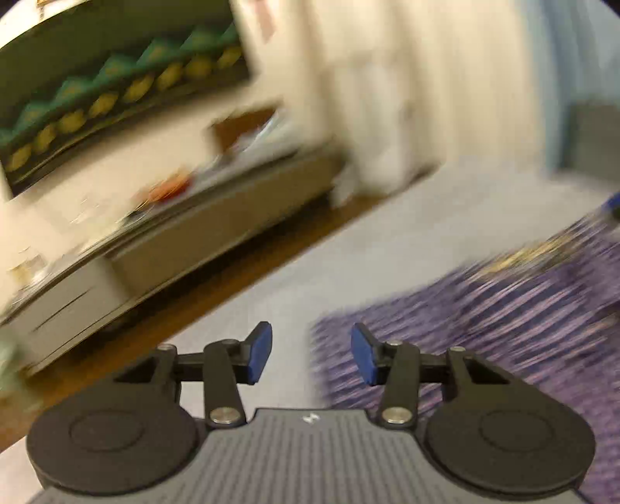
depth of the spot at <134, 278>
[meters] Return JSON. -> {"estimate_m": 1.015}
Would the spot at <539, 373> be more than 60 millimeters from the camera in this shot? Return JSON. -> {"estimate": true}
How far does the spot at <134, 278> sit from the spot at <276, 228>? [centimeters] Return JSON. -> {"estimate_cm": 80.4}
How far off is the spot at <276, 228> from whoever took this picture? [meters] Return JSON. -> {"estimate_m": 1.570}
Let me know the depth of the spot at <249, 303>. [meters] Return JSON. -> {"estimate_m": 0.312}
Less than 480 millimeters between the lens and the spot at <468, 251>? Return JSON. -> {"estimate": true}
